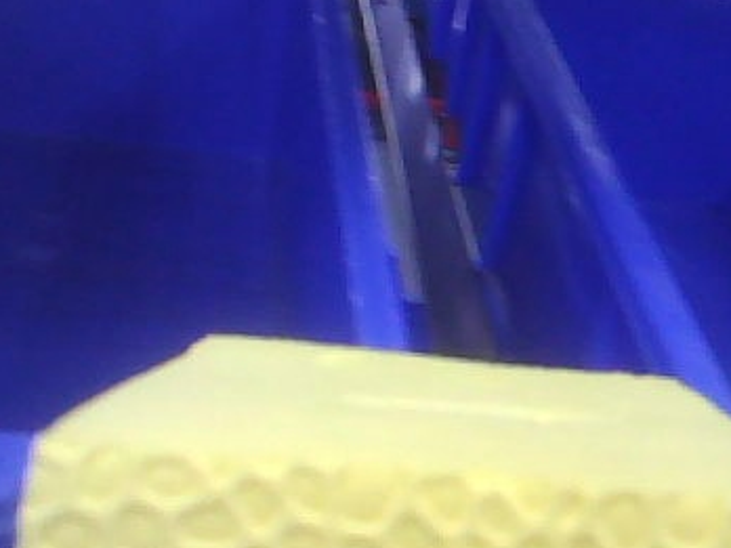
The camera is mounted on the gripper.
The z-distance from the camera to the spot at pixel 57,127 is 0.697 metres.
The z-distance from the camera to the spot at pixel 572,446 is 0.081 metres.
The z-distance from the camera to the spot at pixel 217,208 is 0.664 metres.
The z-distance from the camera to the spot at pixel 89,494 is 0.068 metres.
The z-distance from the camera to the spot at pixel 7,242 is 0.606 metres.
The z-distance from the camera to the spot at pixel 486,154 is 0.685 metres.
